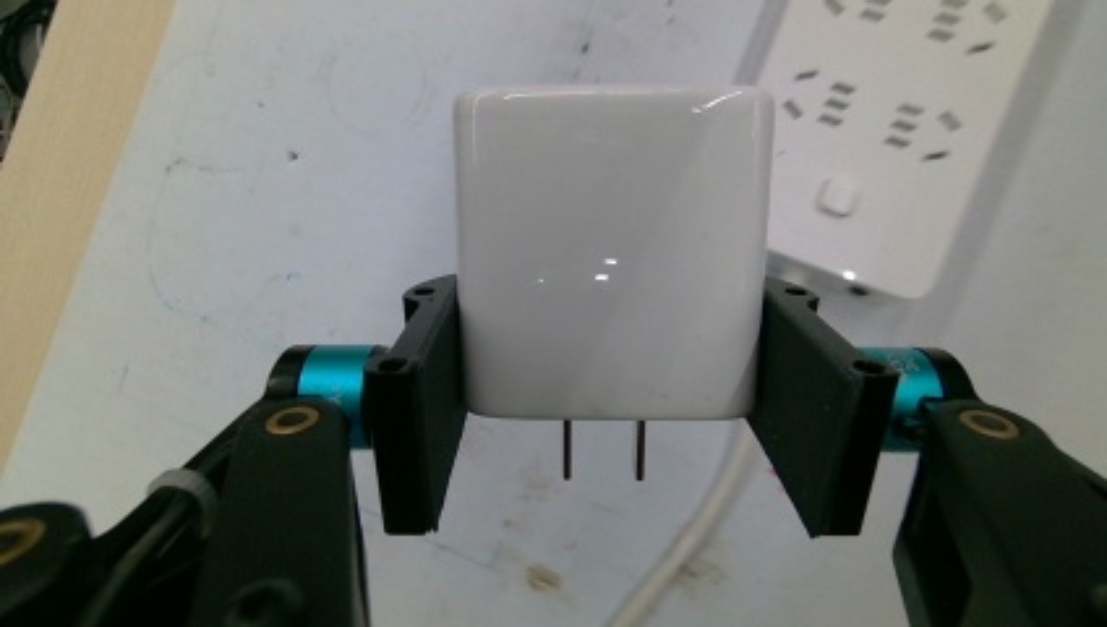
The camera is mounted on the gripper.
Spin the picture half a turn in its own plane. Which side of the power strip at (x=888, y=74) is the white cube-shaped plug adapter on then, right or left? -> right
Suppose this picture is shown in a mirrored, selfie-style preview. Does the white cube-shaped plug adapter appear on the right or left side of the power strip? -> right
